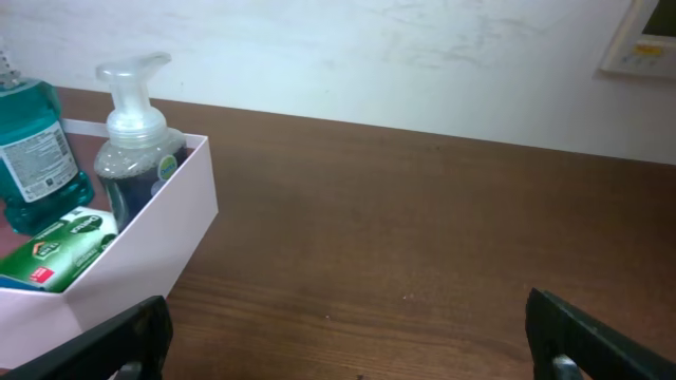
gap between jaw tips and the blue bottle at [45, 186], in inches?
The fingertips are 13.5 inches from the blue bottle at [45, 186].

